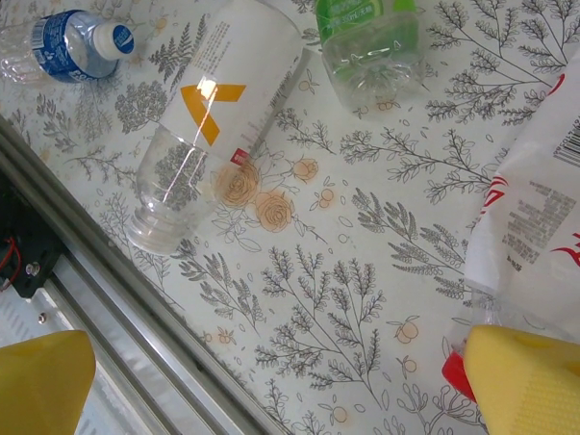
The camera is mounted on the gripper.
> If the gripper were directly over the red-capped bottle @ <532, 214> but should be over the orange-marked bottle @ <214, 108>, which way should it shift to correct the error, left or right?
Left.
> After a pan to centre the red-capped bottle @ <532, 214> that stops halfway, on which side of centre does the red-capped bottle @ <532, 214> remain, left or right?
Right.
